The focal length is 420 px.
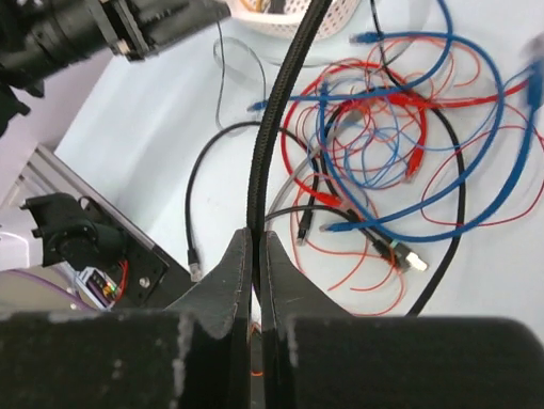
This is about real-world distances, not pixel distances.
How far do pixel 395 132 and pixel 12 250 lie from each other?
46.4 cm

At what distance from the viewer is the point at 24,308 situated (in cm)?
69.7

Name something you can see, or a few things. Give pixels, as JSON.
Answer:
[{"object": "thick black cable", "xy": [271, 114]}]

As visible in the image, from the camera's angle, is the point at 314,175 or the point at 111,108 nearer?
the point at 314,175

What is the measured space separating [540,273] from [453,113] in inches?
7.41

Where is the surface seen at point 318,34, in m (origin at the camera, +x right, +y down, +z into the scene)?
(0.061, -0.223, 0.541)

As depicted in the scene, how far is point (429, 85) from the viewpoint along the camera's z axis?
48.9cm

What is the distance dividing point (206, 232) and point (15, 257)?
0.757ft

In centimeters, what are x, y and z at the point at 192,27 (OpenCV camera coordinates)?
(-7.0, -15.6, 35.9)

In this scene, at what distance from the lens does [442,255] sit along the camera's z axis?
44.2cm

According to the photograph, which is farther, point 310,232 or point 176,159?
point 176,159

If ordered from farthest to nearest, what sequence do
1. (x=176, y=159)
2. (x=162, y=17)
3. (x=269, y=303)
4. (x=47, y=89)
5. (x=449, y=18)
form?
(x=47, y=89) → (x=176, y=159) → (x=449, y=18) → (x=162, y=17) → (x=269, y=303)

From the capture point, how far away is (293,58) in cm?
13.7

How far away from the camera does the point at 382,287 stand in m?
0.460

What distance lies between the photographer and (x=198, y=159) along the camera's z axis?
60.2 cm

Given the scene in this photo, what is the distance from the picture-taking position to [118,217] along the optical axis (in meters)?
0.640

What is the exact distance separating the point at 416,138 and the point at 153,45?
11.95 inches

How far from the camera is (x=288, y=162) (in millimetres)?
542
